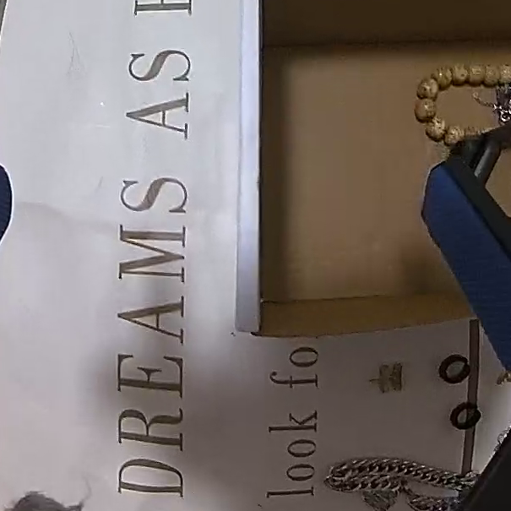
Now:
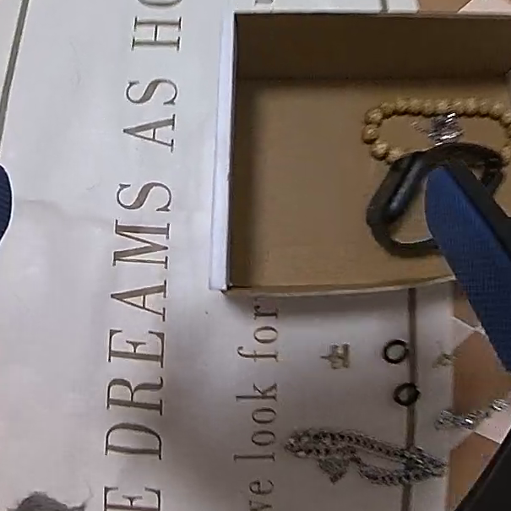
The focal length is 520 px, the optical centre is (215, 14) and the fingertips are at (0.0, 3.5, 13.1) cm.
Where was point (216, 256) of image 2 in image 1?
[244, 266]
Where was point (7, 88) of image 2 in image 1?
out of view
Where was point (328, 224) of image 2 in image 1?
[378, 222]
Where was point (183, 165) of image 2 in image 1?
[200, 155]
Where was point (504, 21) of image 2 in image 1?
out of view
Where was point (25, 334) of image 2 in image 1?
[23, 360]
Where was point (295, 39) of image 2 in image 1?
out of view
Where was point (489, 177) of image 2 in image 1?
out of view
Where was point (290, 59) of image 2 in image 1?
[325, 20]
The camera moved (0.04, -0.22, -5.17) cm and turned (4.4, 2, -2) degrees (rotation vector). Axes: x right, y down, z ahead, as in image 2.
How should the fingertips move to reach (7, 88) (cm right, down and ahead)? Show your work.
Match in image 1: out of view, so can't triangulate
Estimated depth ≈ 28.9 cm
Right of the camera ≈ -12.3 cm
Down from the camera ≈ 4.4 cm
Offset = (right, down, depth) - fingertips = (-12.3, 4.4, 28.9) - (0.0, 3.5, 13.1) = (-12.3, 0.9, 15.8) cm
Would closing now pinch that exact spot? no
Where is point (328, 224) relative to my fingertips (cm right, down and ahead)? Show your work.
Match in image 1: (378, 222)
Lens distortion: large, but it mostly cancels out here
With the camera's turn undone = (378, 222) rotated by (-4.4, -2, 2) degrees = (355, 273)
Shift in y = 273 - 224 = 49 px
Pixels from centre = 273 - 14 = 259 px
Depth = (focal length × move down - pixels from centre × move ahead) / shift = (520 × (-0.22) - 259 × (-5.17)) / 49 = (-114.4 - (-1339.03)) / 49 = 1224.63 / 49 = 25.0 cm
Right of the camera ≈ 5.9 cm
Down from the camera ≈ 10.9 cm
Offset = (right, down, depth) - fingertips = (5.9, 10.9, 25.0) - (0.0, 3.5, 13.1) = (5.9, 7.4, 11.9) cm
Would closing now pinch that exact spot? no
